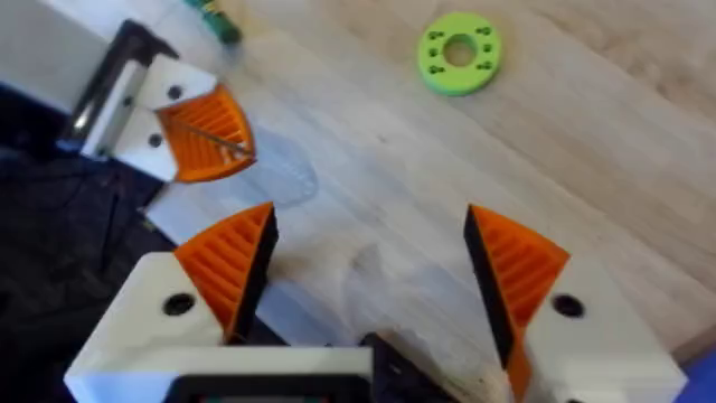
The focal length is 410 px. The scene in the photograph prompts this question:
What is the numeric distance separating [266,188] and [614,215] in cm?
37.6

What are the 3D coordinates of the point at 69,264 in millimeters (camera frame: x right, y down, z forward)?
(-1035, 243, 1446)

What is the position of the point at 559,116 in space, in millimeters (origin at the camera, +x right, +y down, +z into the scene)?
(212, -85, 440)

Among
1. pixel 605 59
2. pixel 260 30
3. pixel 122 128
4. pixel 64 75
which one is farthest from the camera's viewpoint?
pixel 260 30

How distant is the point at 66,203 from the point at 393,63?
1.509 meters

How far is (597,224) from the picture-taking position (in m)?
0.428

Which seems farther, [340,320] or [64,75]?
[340,320]

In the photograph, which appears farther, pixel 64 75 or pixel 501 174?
pixel 501 174

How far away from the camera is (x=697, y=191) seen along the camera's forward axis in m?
0.419

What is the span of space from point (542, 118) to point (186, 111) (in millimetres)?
354

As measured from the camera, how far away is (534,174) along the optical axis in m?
0.439

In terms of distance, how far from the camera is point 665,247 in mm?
419

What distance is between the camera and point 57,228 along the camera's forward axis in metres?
1.471

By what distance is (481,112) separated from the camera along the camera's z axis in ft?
1.478

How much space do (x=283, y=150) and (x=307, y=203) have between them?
0.221ft

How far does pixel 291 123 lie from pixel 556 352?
41.0cm

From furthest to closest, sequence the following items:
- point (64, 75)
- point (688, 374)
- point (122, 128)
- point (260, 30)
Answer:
point (260, 30) → point (688, 374) → point (122, 128) → point (64, 75)

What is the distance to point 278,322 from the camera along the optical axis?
1.487 feet

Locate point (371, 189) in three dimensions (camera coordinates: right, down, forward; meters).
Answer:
(0.011, -0.007, 0.456)

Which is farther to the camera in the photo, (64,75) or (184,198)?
(184,198)

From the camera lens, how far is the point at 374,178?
457 millimetres

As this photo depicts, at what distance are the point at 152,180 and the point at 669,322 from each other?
58.0 cm

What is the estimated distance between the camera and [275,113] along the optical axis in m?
0.477
